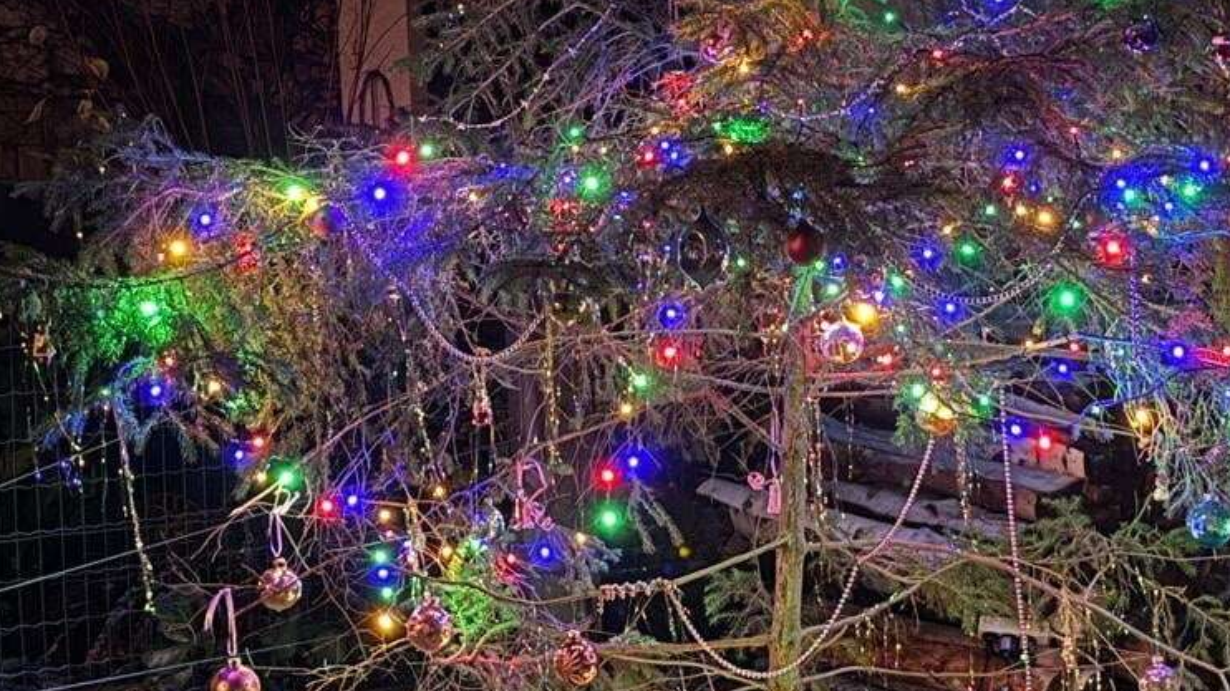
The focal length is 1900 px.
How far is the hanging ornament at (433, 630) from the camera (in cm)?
441.4
